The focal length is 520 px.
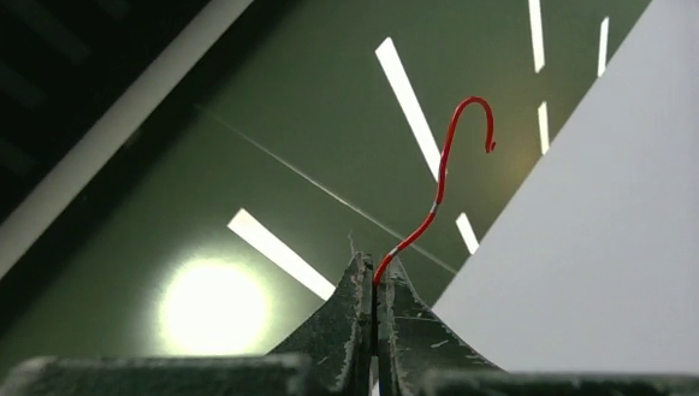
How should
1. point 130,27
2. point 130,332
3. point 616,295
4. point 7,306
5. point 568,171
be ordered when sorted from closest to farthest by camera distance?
point 616,295
point 568,171
point 130,332
point 7,306
point 130,27

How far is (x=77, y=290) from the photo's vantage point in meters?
1.32

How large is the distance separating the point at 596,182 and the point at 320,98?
0.84 meters

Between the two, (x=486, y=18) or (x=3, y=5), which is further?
(x=486, y=18)

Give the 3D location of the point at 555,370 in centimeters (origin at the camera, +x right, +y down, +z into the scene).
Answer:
(26.2, 21.9, 64.4)

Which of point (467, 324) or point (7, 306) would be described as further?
point (7, 306)

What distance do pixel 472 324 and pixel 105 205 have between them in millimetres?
1068

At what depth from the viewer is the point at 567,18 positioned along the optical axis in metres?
1.37

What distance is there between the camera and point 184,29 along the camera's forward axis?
155.7cm

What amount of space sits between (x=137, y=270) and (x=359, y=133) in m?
0.64

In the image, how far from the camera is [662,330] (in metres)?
0.65

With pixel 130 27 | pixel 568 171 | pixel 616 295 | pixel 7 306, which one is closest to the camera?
pixel 616 295

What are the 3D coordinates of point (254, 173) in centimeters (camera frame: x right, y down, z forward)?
(-23.6, -6.0, 132.1)

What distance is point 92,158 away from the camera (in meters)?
1.43

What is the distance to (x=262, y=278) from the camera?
1191 millimetres

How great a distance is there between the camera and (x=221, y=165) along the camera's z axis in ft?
4.45

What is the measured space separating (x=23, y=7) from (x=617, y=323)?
141.7 cm

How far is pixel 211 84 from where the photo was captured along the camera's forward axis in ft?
5.05

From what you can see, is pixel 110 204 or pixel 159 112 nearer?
pixel 110 204

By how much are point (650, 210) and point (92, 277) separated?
1240mm

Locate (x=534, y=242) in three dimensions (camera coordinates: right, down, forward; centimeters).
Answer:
(27.8, 6.7, 76.3)

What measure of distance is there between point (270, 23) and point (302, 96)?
0.31 metres

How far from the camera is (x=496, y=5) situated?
1.43 meters
